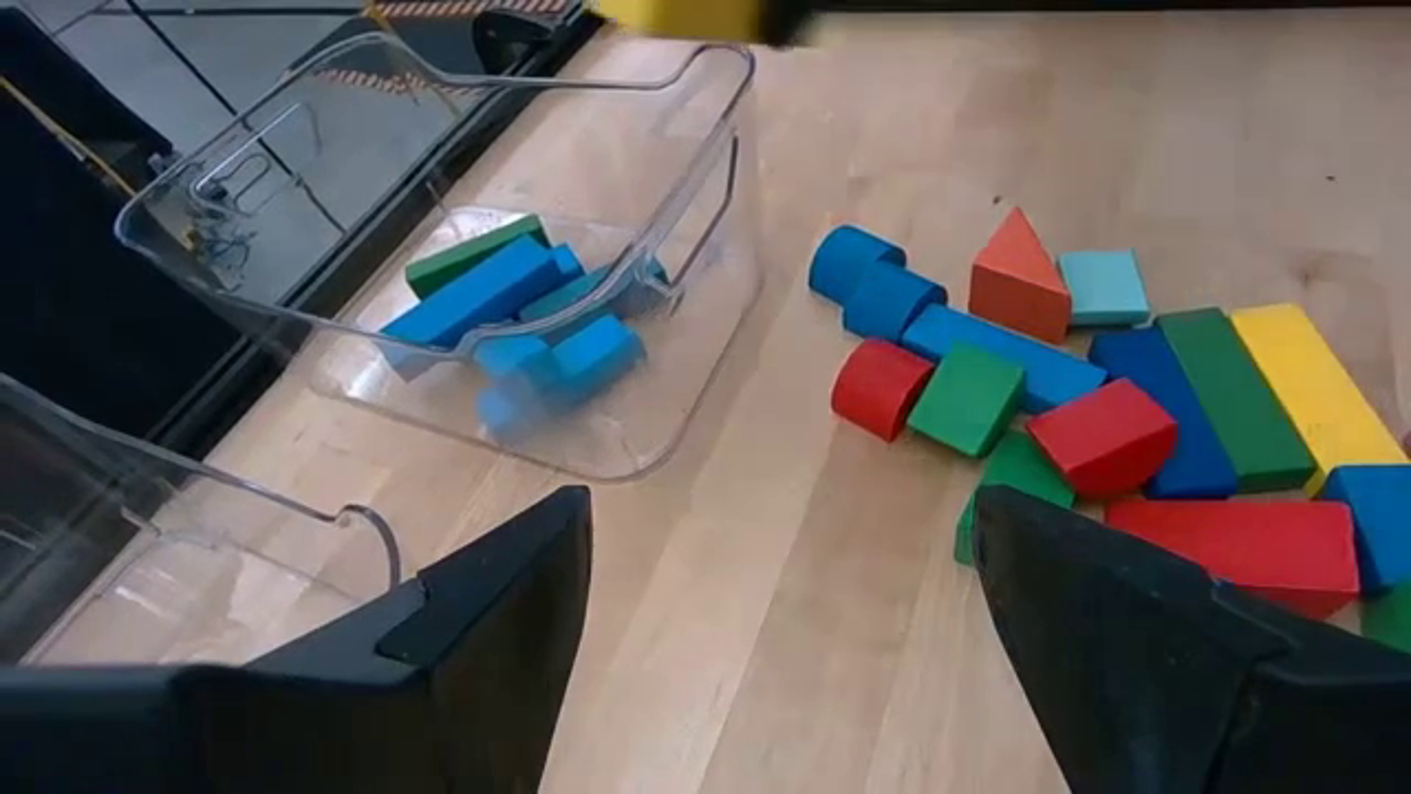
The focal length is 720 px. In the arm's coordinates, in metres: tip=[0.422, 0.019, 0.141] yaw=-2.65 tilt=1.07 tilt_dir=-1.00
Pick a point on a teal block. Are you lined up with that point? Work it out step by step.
Teal block: pixel (1105, 285)
Going straight down, the gripper lands at: (820, 769)
Offset right in the image ~ 0.132 m
Offset up in the image ~ 0.165 m
Image right, in the arm's axes = (cos(yaw), sin(yaw)) = (cos(-2.65), sin(-2.65)) = (-0.882, -0.472)
Image up, in the arm's axes = (-sin(yaw), cos(yaw)) = (0.472, -0.882)
Move = offset right * image right + offset up * image up = 0.132 * (-0.882, -0.472) + 0.165 * (0.472, -0.882) = (-0.039, -0.208) m
Goal = tip + move = (0.422, 0.019) + (-0.039, -0.208) = (0.383, -0.189) m
Distance to move = sqrt((-0.039)**2 + (-0.208)**2) = 0.212 m
Lined up (within 0.02 m)? 0.212 >= 0.02, so no
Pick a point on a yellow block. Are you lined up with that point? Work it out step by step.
Yellow block: pixel (1345, 433)
Going straight down, the gripper lands at: (820, 769)
Offset right in the image ~ 0.180 m
Offset up in the image ~ 0.087 m
Image right, in the arm's axes = (cos(yaw), sin(yaw)) = (cos(-2.65), sin(-2.65)) = (-0.882, -0.472)
Image up, in the arm's axes = (-sin(yaw), cos(yaw)) = (0.472, -0.882)
Move = offset right * image right + offset up * image up = 0.180 * (-0.882, -0.472) + 0.087 * (0.472, -0.882) = (-0.118, -0.162) m
Goal = tip + move = (0.422, 0.019) + (-0.118, -0.162) = (0.304, -0.143) m
Distance to move = sqrt((-0.118)**2 + (-0.162)**2) = 0.200 m
Lined up (within 0.02 m)? 0.200 >= 0.02, so no
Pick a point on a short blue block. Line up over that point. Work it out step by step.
Short blue block: pixel (1370, 488)
Going straight down, the gripper lands at: (820, 769)
Offset right in the image ~ 0.174 m
Offset up in the image ~ 0.064 m
Image right, in the arm's axes = (cos(yaw), sin(yaw)) = (cos(-2.65), sin(-2.65)) = (-0.882, -0.472)
Image up, in the arm's axes = (-sin(yaw), cos(yaw)) = (0.472, -0.882)
Move = offset right * image right + offset up * image up = 0.174 * (-0.882, -0.472) + 0.064 * (0.472, -0.882) = (-0.123, -0.139) m
Goal = tip + move = (0.422, 0.019) + (-0.123, -0.139) = (0.299, -0.120) m
Distance to move = sqrt((-0.123)**2 + (-0.139)**2) = 0.186 m
Lined up already (within 0.02 m)? 0.186 >= 0.02, so no
